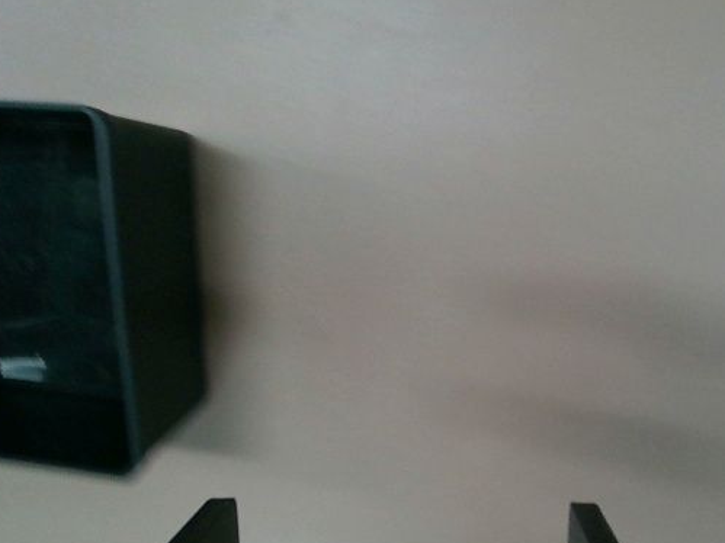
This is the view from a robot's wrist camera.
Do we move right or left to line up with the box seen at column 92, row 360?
Left.
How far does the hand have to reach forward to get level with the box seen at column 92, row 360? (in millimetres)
302 millimetres.
